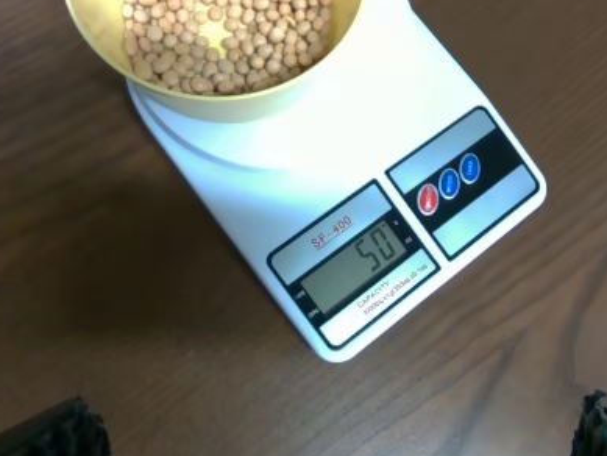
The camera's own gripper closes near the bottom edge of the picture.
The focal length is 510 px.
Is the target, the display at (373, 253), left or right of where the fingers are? Right, no doubt.
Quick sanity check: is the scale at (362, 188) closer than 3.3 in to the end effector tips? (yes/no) no
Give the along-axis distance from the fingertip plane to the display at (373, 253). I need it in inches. About 6 in, forward only.
